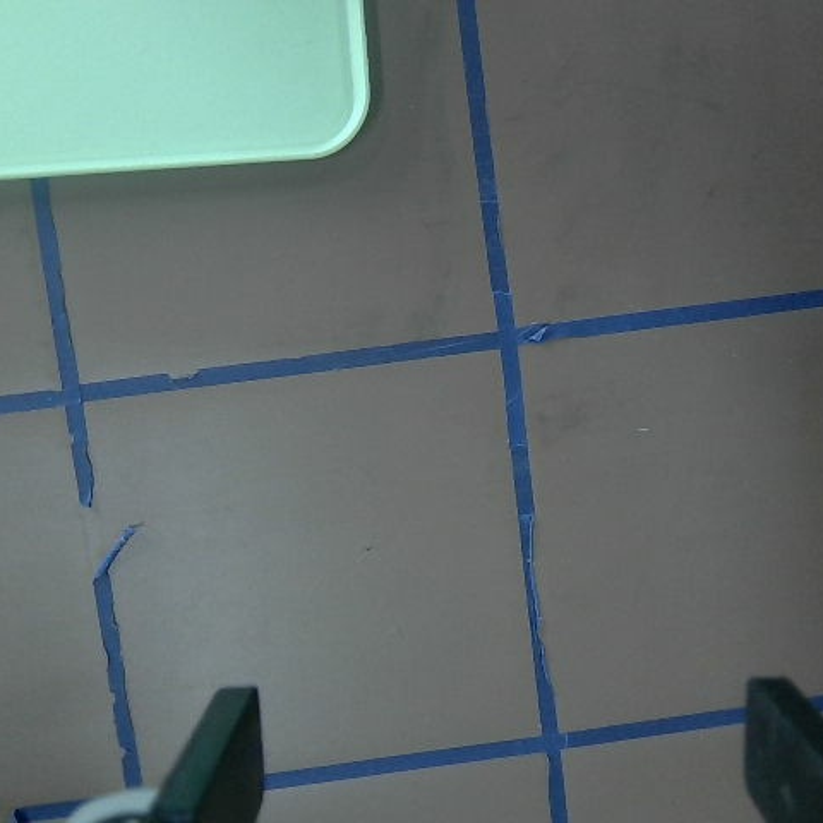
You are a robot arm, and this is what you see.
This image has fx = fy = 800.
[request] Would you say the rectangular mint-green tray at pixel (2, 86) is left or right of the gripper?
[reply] left
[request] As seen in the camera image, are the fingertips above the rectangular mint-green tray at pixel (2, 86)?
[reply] no
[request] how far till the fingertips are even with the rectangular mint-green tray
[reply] 282mm
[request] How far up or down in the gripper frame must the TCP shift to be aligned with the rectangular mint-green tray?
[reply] 204mm up
